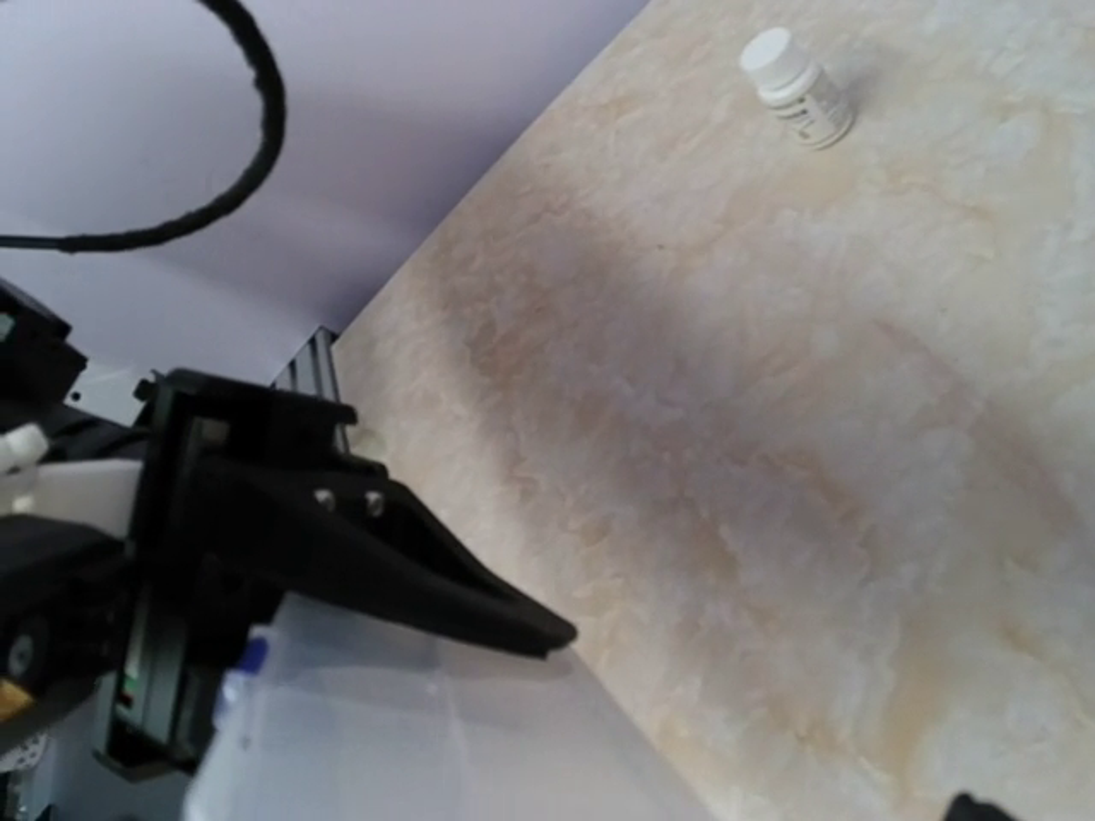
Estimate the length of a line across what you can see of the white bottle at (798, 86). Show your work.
Physical size ≈ 3.3 cm
Endpoints: (771, 114), (820, 66)
Size in pixels = √((820 - 771)² + (114 - 66)²) = 69 px
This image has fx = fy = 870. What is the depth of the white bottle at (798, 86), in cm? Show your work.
Distance from the camera = focal length × physical size / size in pixels = 870 × 3.3 / 69 = 41.6 cm
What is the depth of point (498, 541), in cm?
44.7
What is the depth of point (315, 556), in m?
0.178
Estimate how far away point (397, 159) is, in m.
0.699
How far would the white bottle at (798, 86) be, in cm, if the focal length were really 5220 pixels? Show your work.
Distance from the camera = focal length × physical size / size in pixels = 5220 × 3.3 / 69 = 249.7 cm
